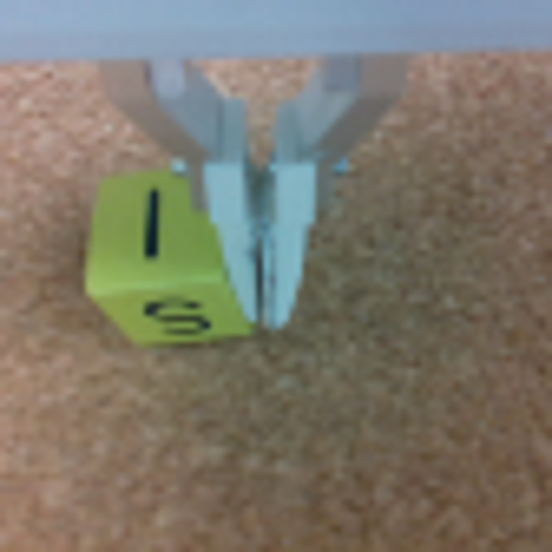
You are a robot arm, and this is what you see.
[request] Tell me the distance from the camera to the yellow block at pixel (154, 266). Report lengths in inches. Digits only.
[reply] 7.0
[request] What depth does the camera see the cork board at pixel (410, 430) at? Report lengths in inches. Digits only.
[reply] 7.2
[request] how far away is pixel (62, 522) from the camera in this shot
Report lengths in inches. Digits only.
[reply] 6.8
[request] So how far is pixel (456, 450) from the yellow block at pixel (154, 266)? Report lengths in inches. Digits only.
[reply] 3.6
